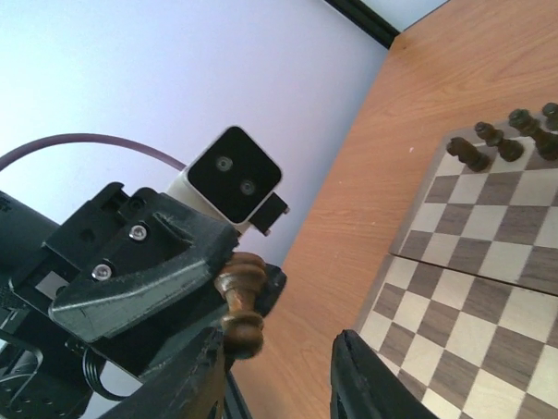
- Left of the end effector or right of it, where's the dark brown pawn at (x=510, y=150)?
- Hmm, right.
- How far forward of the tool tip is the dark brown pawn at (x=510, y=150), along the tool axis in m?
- 0.207 meters in the pointing direction.
